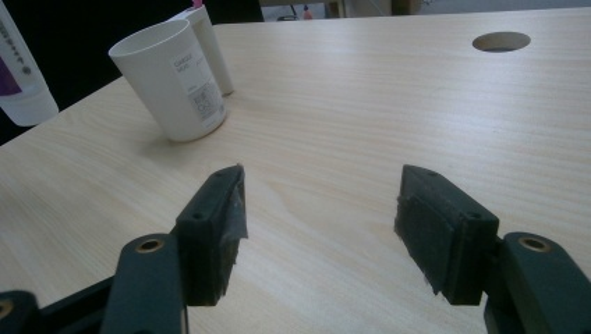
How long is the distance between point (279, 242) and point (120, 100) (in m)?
0.378

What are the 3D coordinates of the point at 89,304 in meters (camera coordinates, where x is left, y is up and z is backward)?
(0.042, -0.028, -0.062)

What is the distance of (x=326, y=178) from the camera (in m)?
0.223

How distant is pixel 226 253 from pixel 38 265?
24.1 cm

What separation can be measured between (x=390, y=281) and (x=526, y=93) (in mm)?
196

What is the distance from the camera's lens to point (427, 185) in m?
0.086

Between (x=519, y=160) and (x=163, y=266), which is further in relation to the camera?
(x=519, y=160)

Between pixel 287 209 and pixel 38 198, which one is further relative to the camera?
pixel 38 198

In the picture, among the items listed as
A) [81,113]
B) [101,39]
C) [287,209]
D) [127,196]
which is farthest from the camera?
[101,39]

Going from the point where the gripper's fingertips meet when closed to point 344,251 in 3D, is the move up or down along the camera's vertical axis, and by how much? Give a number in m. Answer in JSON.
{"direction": "down", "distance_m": 0.043}

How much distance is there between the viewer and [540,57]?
0.269 meters

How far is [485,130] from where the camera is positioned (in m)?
0.220

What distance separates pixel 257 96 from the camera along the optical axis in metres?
0.346

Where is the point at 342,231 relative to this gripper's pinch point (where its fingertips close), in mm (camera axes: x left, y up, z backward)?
(-20, -33, -74)

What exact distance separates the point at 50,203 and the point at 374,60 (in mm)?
363

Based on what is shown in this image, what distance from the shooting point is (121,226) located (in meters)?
0.240

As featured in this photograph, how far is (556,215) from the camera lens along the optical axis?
0.529ft

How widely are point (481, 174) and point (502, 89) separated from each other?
0.104 metres

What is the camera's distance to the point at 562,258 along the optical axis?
6.2 centimetres

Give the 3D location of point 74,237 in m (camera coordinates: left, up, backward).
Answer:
(0.179, -0.057, -0.244)

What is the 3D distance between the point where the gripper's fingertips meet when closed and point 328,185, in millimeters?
107

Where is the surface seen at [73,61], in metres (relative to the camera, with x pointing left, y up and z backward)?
(0.575, 0.273, -0.780)

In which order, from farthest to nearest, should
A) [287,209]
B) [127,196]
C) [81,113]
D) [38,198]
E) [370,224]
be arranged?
[81,113], [38,198], [127,196], [287,209], [370,224]

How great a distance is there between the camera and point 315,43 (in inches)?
16.59

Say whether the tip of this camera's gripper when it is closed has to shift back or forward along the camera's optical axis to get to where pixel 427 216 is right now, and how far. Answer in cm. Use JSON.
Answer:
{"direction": "back", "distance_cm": 2.9}

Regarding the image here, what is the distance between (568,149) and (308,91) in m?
0.220

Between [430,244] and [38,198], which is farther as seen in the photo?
[38,198]
